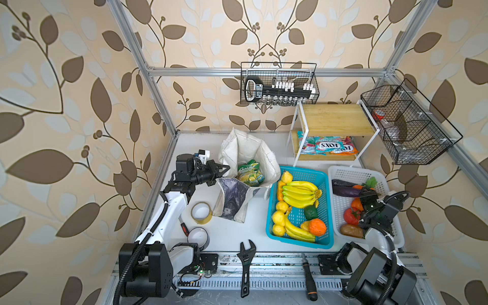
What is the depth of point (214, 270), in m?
0.734
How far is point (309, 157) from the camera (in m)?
0.894
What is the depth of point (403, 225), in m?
0.845
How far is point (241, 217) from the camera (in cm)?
87.6
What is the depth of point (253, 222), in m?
0.862
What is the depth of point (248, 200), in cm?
82.2
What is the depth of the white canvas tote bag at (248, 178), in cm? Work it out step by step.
Real size ≈ 40.2 cm
Opposite edges: (243, 220), (252, 135)
Apparent size = √((252 − 243)² + (220 − 135)²) = 85 px
Focal length ≈ 190 px
Depth = focal length × real size / apparent size = 190 × 40.2 / 85 = 89.9 cm
